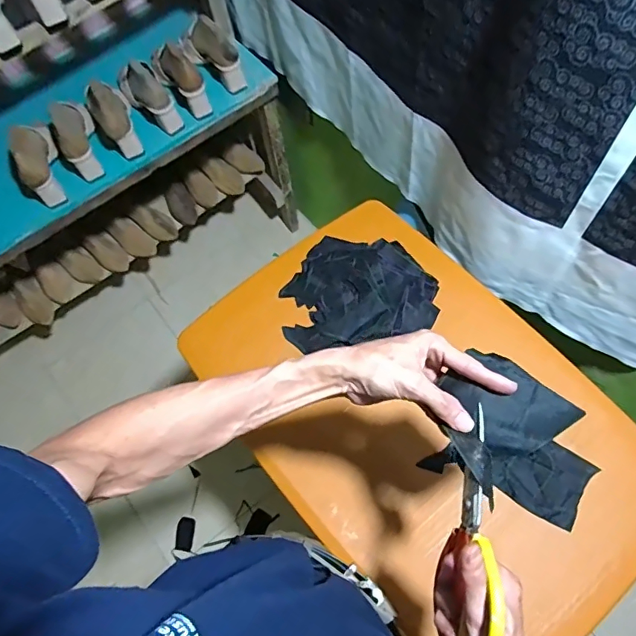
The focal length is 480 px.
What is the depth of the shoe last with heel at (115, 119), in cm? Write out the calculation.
Opposite edges: (93, 80), (136, 158)
Real size parallel to the image plane ≈ 20.4 cm
Size in the image = sqrt((136 - 93)^2 + (158 - 80)^2) = 89 px
Distance = focal length * real size / size in the image = 480 * 20.4 / 89 = 110.0 cm
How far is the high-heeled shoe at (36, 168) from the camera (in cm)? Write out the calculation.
Opposite edges: (32, 125), (49, 207)
Real size parallel to the image plane ≈ 18.4 cm
Size in the image = sqrt((49 - 32)^2 + (207 - 125)^2) = 84 px
Distance = focal length * real size / size in the image = 480 * 18.4 / 84 = 105.1 cm
